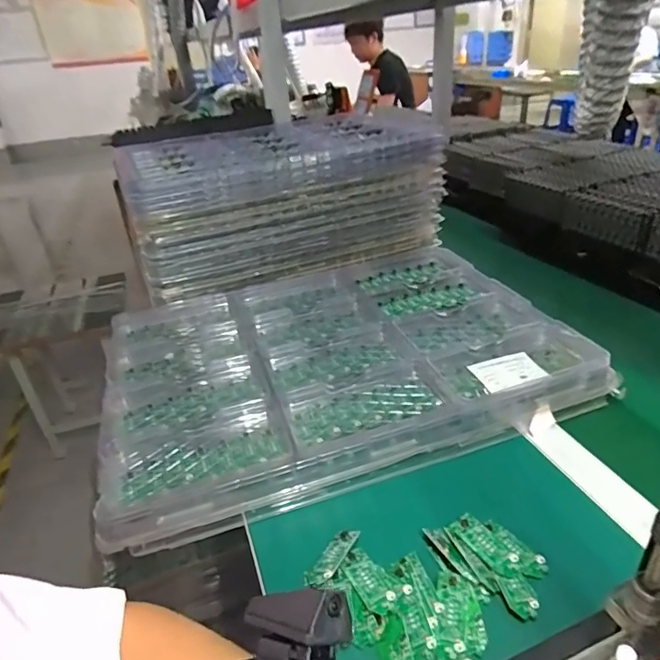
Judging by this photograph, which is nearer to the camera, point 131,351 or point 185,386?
point 185,386

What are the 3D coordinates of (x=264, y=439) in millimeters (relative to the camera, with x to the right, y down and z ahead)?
(-68, 114, 518)

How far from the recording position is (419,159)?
89.8cm

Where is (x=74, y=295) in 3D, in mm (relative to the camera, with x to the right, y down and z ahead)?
(-849, -116, 1644)

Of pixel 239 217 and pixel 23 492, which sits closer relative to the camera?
pixel 239 217

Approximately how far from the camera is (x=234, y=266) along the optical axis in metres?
0.826

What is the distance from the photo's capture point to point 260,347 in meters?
0.658

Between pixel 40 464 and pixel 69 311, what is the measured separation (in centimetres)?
54.7

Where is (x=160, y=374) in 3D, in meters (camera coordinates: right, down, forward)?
(-0.216, 0.057, 0.628)

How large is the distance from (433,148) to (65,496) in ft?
4.917

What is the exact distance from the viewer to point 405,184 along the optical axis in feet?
2.982

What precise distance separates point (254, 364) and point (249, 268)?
0.268 metres

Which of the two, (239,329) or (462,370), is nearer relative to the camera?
(462,370)

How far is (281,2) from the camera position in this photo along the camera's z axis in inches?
38.91

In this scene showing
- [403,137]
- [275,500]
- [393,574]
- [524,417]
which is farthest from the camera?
[403,137]

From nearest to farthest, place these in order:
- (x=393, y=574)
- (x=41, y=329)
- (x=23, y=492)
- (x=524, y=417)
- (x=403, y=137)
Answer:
(x=393, y=574)
(x=524, y=417)
(x=403, y=137)
(x=41, y=329)
(x=23, y=492)

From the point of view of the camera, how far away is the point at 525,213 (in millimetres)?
1034

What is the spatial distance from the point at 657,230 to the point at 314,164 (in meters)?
0.553

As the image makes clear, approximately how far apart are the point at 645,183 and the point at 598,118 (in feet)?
0.521

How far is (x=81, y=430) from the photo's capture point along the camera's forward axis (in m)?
1.637

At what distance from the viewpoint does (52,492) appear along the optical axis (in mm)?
1593

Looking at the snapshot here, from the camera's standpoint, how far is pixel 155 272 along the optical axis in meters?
0.791

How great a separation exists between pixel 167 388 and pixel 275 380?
13.0cm
